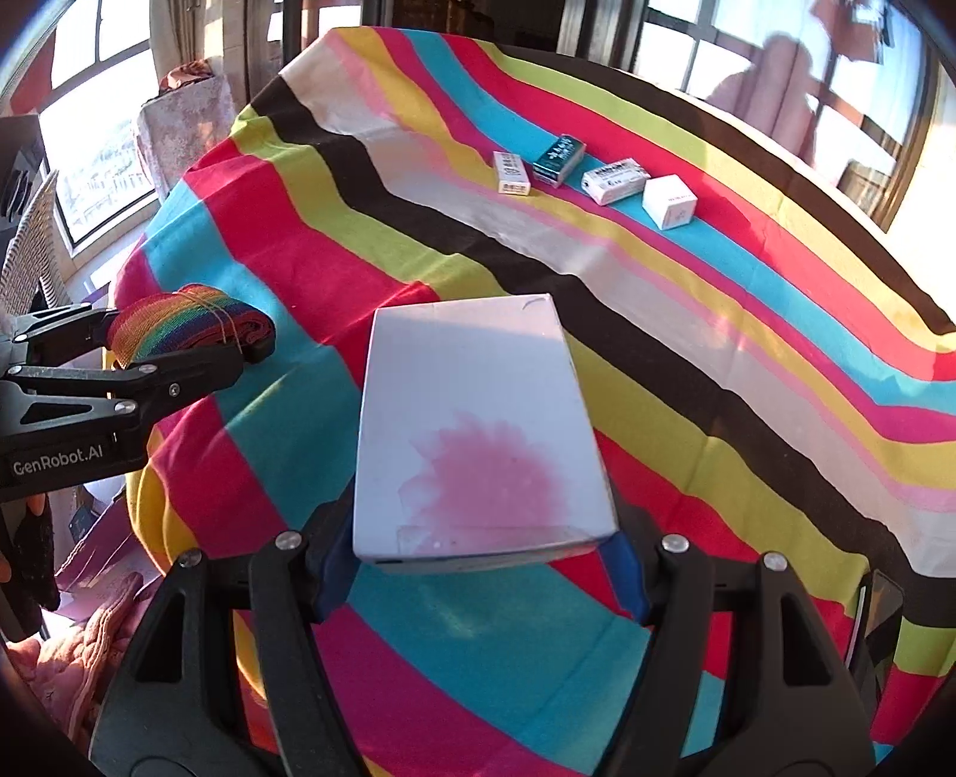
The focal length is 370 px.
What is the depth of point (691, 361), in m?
0.218
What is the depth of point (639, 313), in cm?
24.1
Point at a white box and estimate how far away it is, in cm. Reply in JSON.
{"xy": [478, 419], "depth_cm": 10.4}
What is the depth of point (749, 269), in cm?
30.7
